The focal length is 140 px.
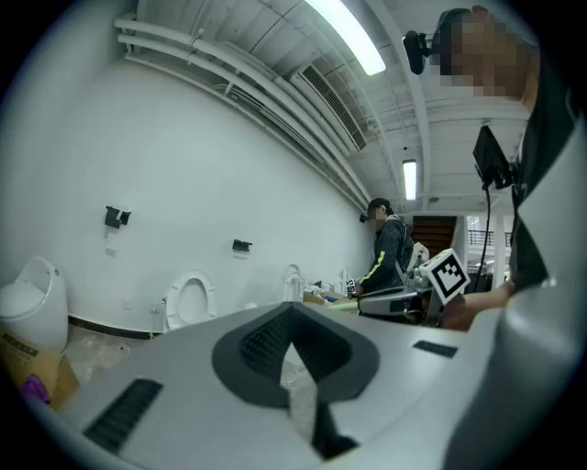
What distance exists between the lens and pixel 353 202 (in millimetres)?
3357

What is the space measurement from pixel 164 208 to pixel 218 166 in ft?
2.11

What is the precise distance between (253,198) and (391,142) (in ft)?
7.21

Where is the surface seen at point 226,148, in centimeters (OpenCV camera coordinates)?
(-69.4, -90.8, 123.2)

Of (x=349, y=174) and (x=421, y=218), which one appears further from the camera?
(x=421, y=218)

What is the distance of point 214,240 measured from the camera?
121.9 centimetres

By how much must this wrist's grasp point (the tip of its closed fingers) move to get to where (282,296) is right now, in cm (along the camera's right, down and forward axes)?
(-11.3, 58.0, 122.6)

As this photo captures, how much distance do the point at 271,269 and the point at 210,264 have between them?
2.412 feet

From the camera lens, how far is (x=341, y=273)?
294.0 cm

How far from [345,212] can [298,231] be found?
1.60m

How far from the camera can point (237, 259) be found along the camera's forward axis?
54.34 inches

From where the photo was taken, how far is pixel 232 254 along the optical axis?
1.34 m

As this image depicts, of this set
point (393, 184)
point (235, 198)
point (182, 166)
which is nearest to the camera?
point (182, 166)

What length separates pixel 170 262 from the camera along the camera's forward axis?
944 mm

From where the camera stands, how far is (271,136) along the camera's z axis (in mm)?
1613

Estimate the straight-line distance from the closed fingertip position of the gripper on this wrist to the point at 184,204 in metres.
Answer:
1.35

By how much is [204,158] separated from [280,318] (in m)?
1.53

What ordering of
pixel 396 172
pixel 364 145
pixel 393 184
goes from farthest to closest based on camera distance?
pixel 393 184, pixel 396 172, pixel 364 145

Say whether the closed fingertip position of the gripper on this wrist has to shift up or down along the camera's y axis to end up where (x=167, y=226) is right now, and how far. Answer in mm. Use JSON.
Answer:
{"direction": "up", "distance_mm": 125}

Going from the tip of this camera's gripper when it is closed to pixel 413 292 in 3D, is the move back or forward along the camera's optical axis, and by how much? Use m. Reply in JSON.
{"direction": "forward", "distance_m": 0.059}

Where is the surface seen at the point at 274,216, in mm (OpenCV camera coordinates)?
(-220, -232, 1701)

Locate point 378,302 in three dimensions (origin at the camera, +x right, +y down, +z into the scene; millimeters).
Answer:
(146, 115, 200)

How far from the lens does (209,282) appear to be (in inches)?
35.67

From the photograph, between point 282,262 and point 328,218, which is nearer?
point 282,262

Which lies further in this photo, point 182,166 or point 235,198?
point 235,198

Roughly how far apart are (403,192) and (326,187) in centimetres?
182.3

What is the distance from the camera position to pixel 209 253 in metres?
1.19
